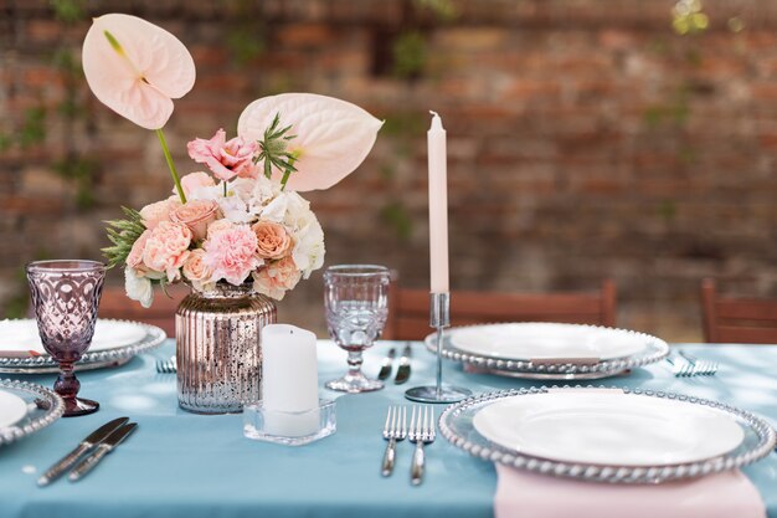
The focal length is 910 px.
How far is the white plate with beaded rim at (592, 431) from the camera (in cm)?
100.1
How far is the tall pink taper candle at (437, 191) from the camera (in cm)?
120.8
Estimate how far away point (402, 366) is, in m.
1.407
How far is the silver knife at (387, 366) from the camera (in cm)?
144.4
